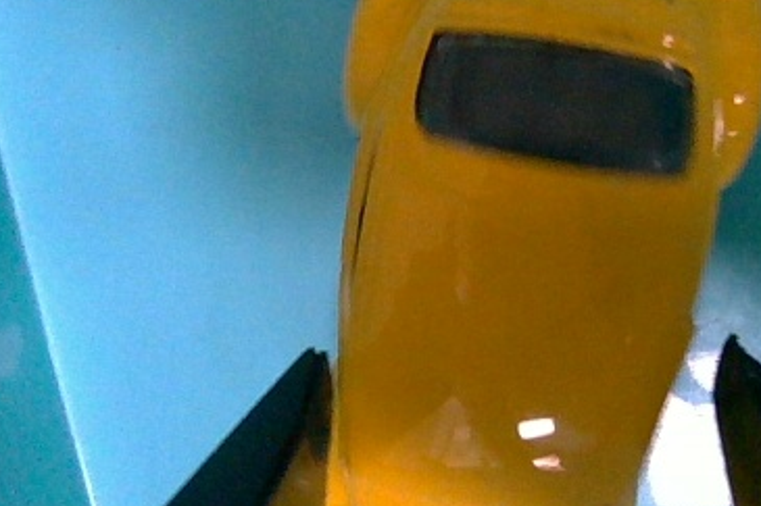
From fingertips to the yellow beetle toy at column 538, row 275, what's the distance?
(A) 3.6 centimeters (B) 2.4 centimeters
(B) 2.4 centimeters
